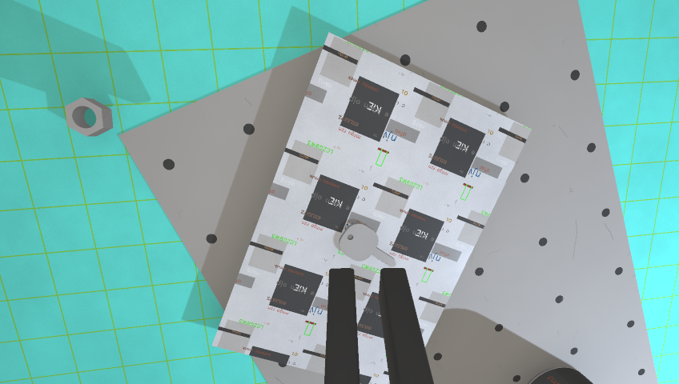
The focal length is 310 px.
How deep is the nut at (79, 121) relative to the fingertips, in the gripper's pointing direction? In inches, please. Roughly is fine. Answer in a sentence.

Ignoring sideways offset, the nut at (79, 121) is ahead of the fingertips along the gripper's axis by 3 inches.

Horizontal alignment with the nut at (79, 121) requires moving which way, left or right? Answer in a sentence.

Relative to my fingers, the nut at (79, 121) is on my left.

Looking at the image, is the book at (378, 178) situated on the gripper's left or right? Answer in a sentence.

To grasp the book at (378, 178), the jaws have to slide right.

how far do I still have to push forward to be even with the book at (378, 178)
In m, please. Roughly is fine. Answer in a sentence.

To be level with the book at (378, 178), the gripper must still advance 0.08 metres.

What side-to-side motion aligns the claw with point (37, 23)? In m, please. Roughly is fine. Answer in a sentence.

The sideways correction needed to align the end effector with point (37, 23) is 0.18 metres left.

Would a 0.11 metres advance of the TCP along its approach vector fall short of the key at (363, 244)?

No

